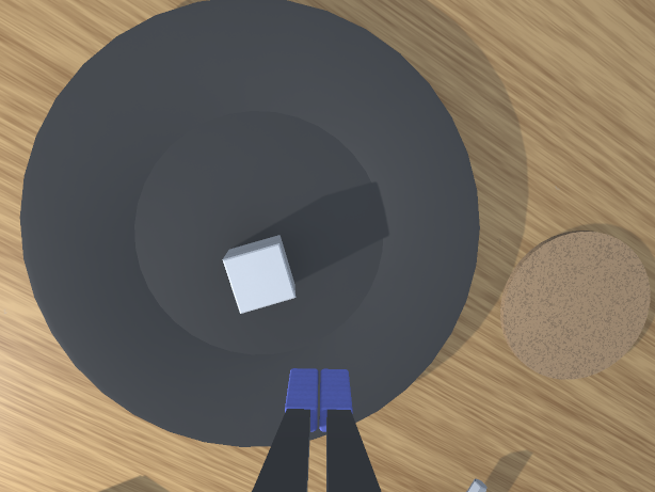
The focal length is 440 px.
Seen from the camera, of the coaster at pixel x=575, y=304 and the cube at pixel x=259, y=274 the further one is the coaster.
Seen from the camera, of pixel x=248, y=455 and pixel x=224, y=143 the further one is pixel x=248, y=455.
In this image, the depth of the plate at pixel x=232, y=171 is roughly 0.22m.
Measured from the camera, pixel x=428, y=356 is 0.24m away.
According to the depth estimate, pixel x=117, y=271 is 0.22m from the camera.
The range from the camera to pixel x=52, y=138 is 0.20m.
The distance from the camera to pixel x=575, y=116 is 0.24m.
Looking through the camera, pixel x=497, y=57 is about 0.23m away.
